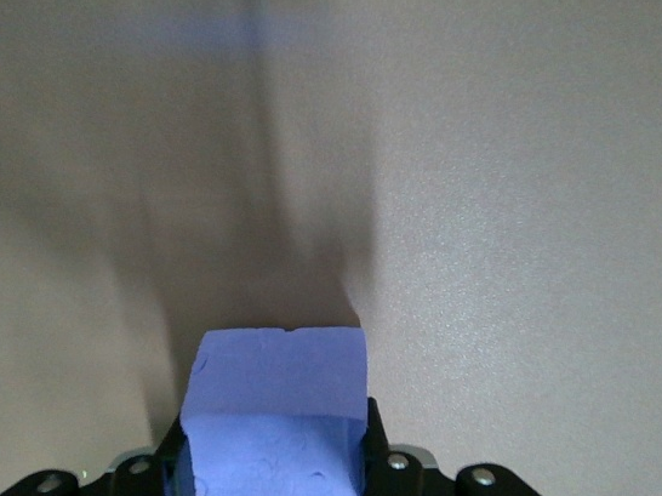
Q1. Tell me how far into the scene the purple block near x=273, y=442 sits, measured from the camera.
A1. 5.0in

Q2. Please verify whether the lens is less than 4in from point x=243, y=229. Write 1 for yes and 0 for no.
A2. 0

Q3. Using depth, how far is the purple block near x=273, y=442 from point x=127, y=132?
A3. 4.6in

